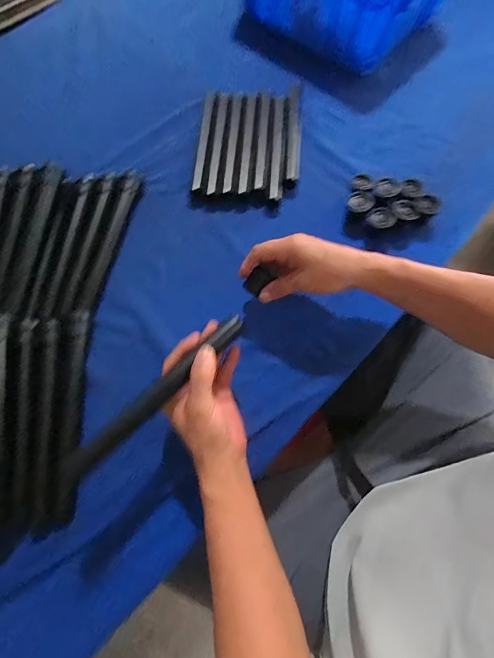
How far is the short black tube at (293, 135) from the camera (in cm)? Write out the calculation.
Opposite edges: (296, 85), (292, 184)
Physical span: about 17.2 cm
Span in the image = sqrt((296 - 292)^2 + (184 - 85)^2) = 99 px
Focal length: about 330 px
Distance = focal length * physical span / span in the image = 330 * 17.2 / 99 = 57.3 cm
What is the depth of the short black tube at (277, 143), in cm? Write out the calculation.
Opposite edges: (281, 97), (275, 202)
Physical span: about 17.4 cm
Span in the image = sqrt((281 - 275)^2 + (202 - 97)^2) = 105 px
Distance = focal length * physical span / span in the image = 330 * 17.4 / 105 = 54.7 cm
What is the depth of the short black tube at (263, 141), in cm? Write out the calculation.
Opposite edges: (266, 93), (259, 190)
Physical span: about 16.1 cm
Span in the image = sqrt((266 - 259)^2 + (190 - 93)^2) = 97 px
Distance = focal length * physical span / span in the image = 330 * 16.1 / 97 = 54.8 cm
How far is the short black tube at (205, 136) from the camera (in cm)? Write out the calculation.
Opposite edges: (213, 92), (193, 192)
Physical span: about 17.4 cm
Span in the image = sqrt((213 - 193)^2 + (192 - 92)^2) = 102 px
Distance = focal length * physical span / span in the image = 330 * 17.4 / 102 = 56.3 cm
